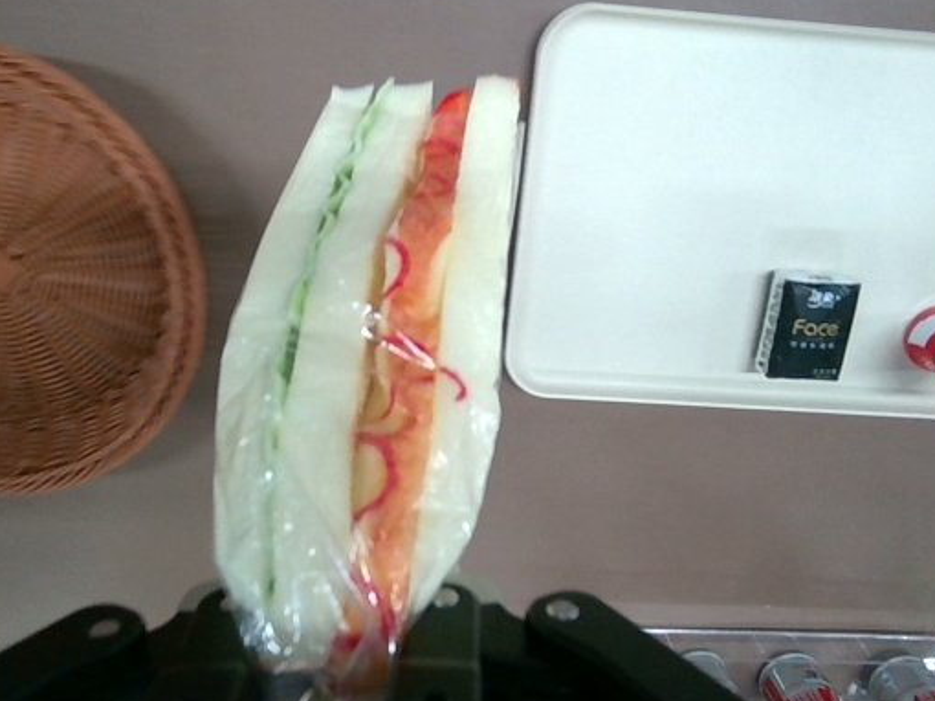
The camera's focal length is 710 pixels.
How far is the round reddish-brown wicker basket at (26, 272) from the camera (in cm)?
45.7
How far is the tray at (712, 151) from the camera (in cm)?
49.7
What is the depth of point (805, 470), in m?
0.555
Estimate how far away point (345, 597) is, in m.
0.109
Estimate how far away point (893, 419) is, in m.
0.544
